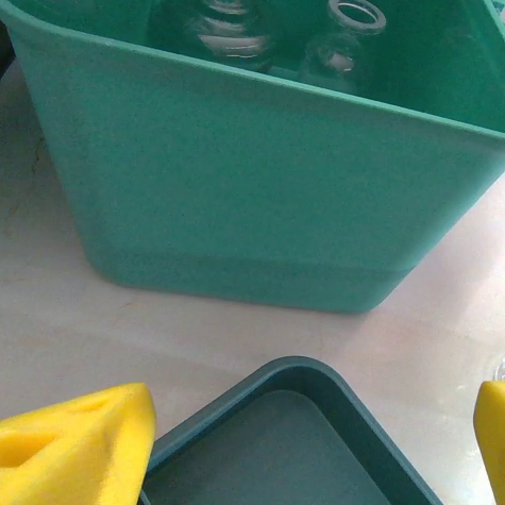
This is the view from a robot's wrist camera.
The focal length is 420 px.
The off-center distance of the teal hinged plastic case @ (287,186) from the gripper centerline is 0.8 cm to the left.
Judging by the wrist camera, the tool tip reaches alignment with the teal hinged plastic case by moving up.
Along the gripper's pointing direction, the teal hinged plastic case lies ahead of the fingertips by 5.5 cm.
